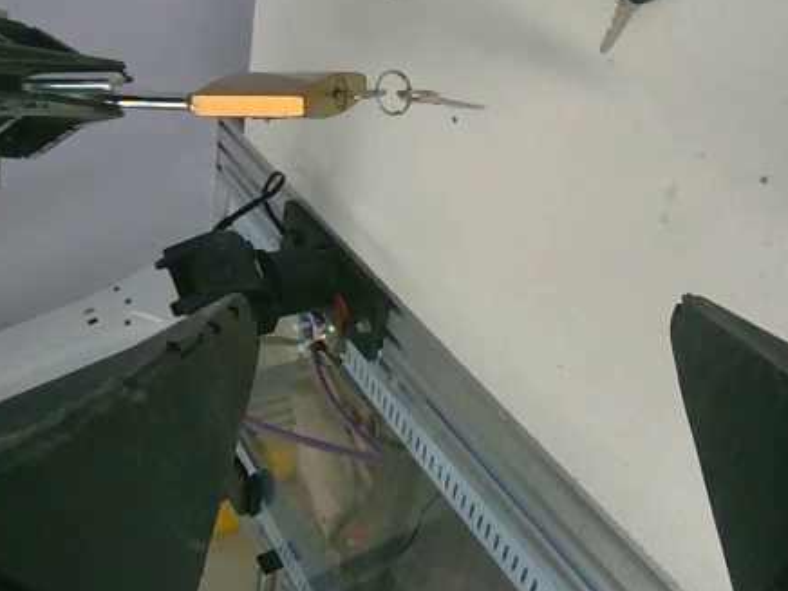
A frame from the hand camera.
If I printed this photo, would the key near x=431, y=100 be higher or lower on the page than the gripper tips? higher
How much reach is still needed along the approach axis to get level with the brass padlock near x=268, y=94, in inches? 5.1 in
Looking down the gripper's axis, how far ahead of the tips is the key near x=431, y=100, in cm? 32.3 cm
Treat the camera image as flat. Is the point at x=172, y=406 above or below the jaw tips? below
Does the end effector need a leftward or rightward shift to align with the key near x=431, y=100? left
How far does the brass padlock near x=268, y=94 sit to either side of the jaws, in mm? 77 mm left
